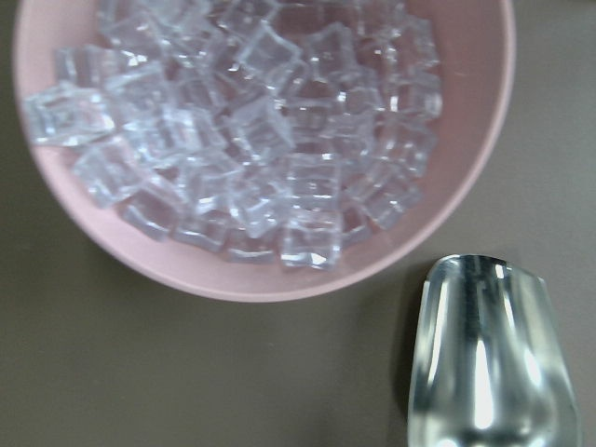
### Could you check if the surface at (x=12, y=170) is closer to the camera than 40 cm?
yep

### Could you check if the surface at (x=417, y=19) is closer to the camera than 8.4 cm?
nope

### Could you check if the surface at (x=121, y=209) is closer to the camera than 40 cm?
yep

